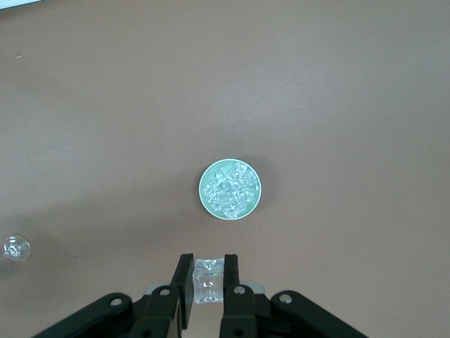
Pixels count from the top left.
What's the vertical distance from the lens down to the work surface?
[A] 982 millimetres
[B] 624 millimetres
[B]
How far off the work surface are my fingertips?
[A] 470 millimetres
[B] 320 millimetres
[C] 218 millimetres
[A]
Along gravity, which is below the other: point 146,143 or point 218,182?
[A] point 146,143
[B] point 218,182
[A]
